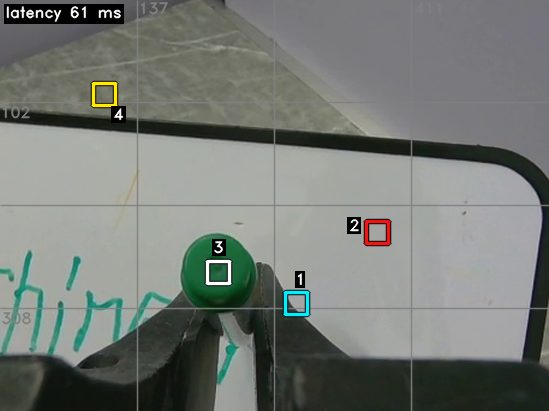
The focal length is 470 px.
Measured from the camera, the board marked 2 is 18.2 cm away.
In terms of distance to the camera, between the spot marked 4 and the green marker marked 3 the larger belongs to the spot marked 4.
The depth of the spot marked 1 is 18.5 cm.
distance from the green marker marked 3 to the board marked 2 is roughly 10.2 cm
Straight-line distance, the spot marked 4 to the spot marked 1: 44.3 cm.
